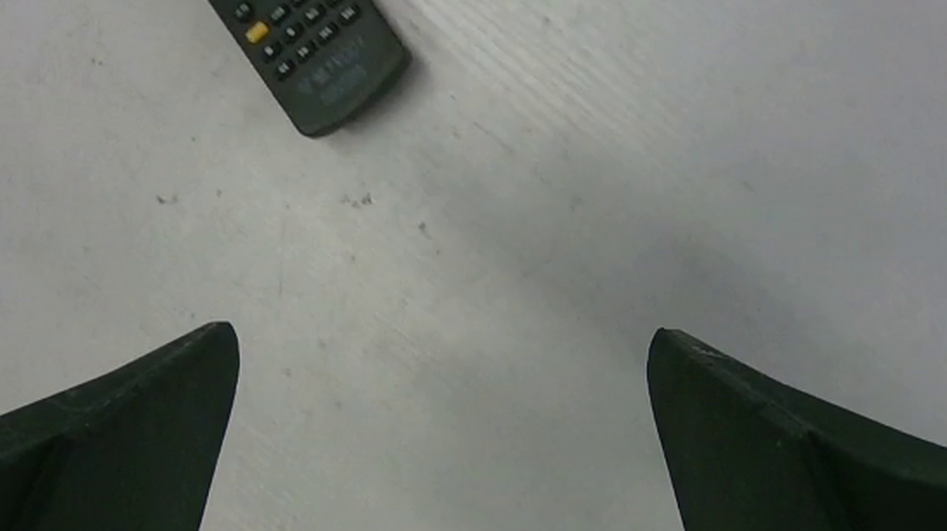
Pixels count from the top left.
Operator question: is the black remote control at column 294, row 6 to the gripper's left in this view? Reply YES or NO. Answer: YES.
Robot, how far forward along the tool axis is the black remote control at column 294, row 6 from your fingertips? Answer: About 0.128 meters along the axis.
